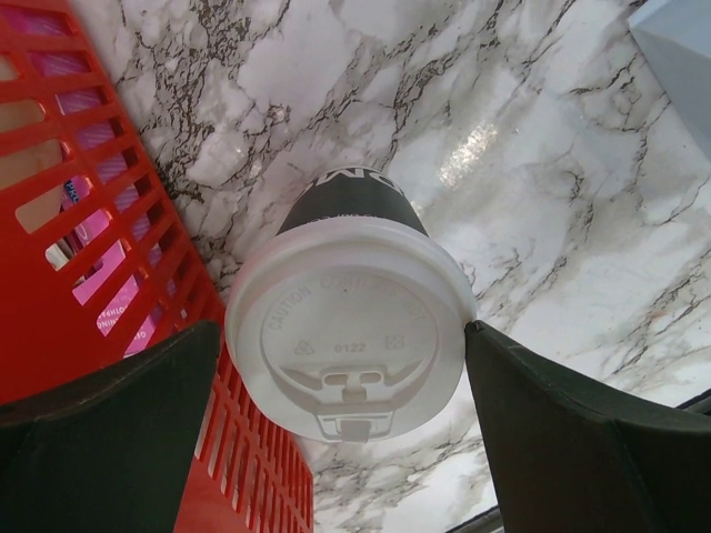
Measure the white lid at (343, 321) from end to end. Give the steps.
Real span ≈ 8.4 cm
Endpoints: (248, 394), (440, 248)
Apparent span = sqrt((440 - 248)^2 + (394 - 248)^2) = 241 px
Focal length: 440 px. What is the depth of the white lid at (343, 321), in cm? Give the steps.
Depth = focal length * real span / apparent span = 440 * 8.4 / 241 = 15.3 cm
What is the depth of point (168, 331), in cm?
20.2
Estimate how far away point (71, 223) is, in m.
0.156
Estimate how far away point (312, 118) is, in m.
0.222
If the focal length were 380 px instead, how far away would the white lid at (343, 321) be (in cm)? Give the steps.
Depth = focal length * real span / apparent span = 380 * 8.4 / 241 = 13.2 cm
